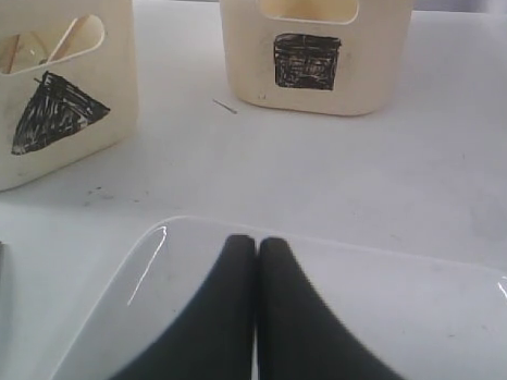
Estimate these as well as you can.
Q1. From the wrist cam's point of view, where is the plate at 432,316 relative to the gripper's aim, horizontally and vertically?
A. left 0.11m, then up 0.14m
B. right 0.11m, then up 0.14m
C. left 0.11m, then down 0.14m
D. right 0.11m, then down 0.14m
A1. D

